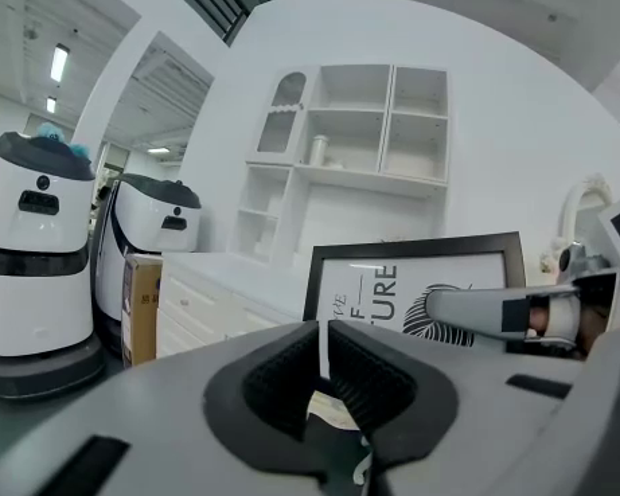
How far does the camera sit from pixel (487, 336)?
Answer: approximately 10.7 cm
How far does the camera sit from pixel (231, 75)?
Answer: approximately 149.6 cm
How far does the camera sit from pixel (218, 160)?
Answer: approximately 145.4 cm
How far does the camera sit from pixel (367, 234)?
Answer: approximately 101.5 cm
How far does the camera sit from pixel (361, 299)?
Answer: approximately 19.1 cm
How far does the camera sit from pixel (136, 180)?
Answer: approximately 90.7 cm
